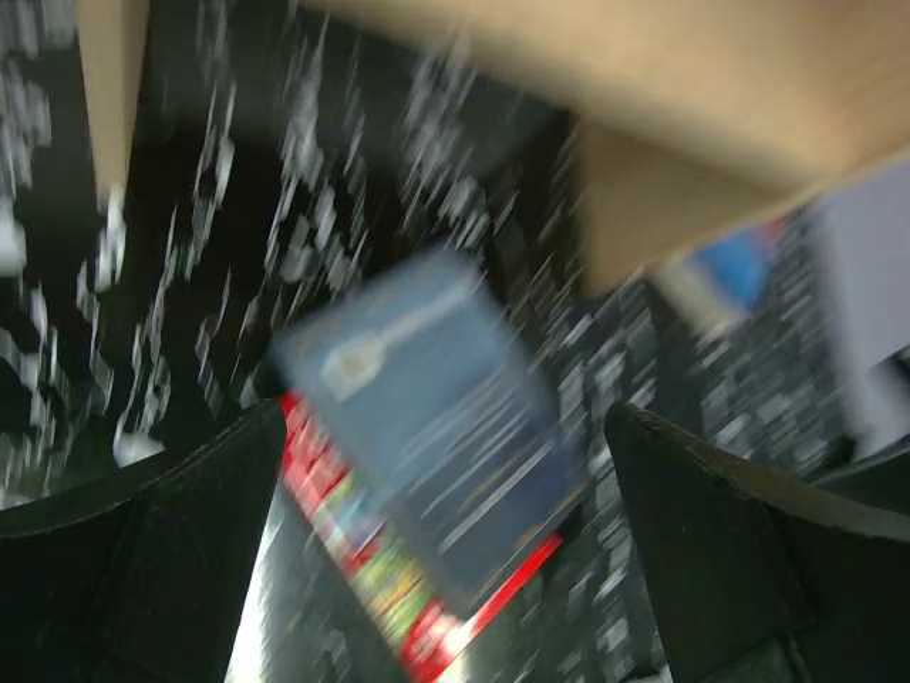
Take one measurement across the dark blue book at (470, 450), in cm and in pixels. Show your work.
Real span: about 21.2 cm
Endpoints: (358, 294), (538, 543)
Apparent span = sqrt((538 - 358)^2 + (543 - 294)^2) = 307 px
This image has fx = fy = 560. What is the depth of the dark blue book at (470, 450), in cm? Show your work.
Depth = focal length * real span / apparent span = 560 * 21.2 / 307 = 38.7 cm
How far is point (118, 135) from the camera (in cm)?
26.6
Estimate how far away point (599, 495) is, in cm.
47.3
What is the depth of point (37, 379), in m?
0.29
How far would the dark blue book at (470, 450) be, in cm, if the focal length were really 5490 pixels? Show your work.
Depth = focal length * real span / apparent span = 5490 * 21.2 / 307 = 379.1 cm
